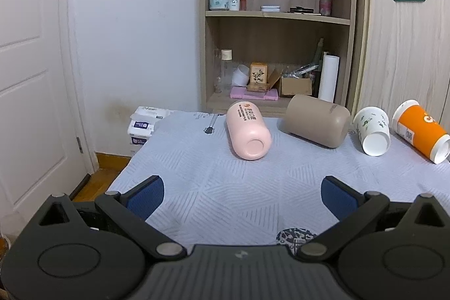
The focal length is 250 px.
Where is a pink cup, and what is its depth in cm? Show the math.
Pixel: (248, 130)
Opposite edges: (229, 136), (265, 124)
Apparent size = √((265 - 229)² + (136 - 124)²) = 38 px
Real size ≈ 5.8 cm
Depth = focal length · real size / apparent size = 250 · 5.8 / 38 = 38.2 cm
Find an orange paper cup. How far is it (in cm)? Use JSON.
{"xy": [423, 131], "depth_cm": 37.6}
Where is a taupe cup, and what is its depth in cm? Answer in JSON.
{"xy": [318, 120], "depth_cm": 39.9}
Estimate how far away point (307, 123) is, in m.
0.413
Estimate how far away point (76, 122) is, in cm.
120.4
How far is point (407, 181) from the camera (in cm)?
31.6
